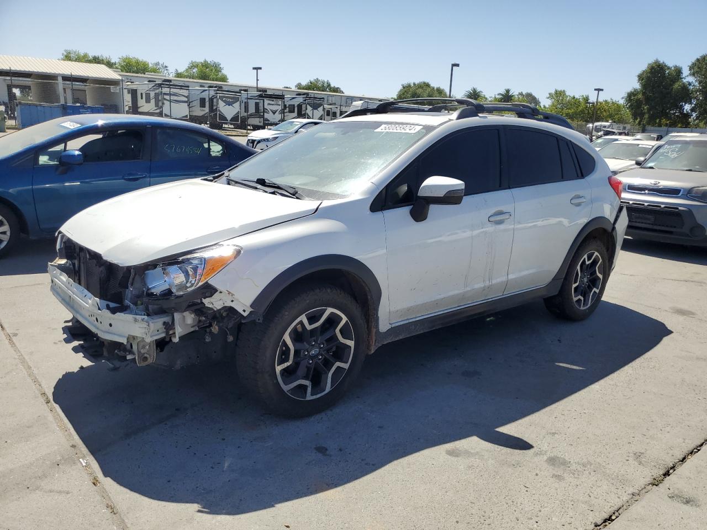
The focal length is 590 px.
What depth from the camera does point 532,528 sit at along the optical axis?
264 centimetres

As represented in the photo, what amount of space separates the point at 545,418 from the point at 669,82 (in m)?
61.2

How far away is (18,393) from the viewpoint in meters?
3.61

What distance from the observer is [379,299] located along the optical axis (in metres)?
3.67

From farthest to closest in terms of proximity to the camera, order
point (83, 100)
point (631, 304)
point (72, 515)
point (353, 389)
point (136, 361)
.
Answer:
point (83, 100) > point (631, 304) > point (353, 389) > point (136, 361) > point (72, 515)

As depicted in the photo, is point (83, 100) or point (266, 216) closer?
point (266, 216)

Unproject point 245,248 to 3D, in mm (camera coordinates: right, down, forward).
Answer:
(-571, -89, 3098)

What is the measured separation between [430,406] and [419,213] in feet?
4.05

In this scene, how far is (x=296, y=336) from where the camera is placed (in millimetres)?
3383

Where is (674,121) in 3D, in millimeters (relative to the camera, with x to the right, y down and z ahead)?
(30612, -13661, 55875)

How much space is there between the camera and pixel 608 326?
17.8 ft

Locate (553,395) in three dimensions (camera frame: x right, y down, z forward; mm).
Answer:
(1354, 883, 3965)

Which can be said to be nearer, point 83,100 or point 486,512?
point 486,512

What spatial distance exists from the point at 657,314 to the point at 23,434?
556 cm

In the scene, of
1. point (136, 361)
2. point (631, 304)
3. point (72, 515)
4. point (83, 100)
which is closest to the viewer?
point (72, 515)

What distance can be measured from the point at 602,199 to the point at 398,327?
253 cm

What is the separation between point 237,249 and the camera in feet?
10.1

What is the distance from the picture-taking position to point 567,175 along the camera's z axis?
5.00 m

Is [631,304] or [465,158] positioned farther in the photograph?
[631,304]

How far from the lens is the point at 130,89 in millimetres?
39562

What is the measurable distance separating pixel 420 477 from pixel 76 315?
84.0 inches

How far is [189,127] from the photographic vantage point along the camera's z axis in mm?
7395

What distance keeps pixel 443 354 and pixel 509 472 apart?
62.1 inches
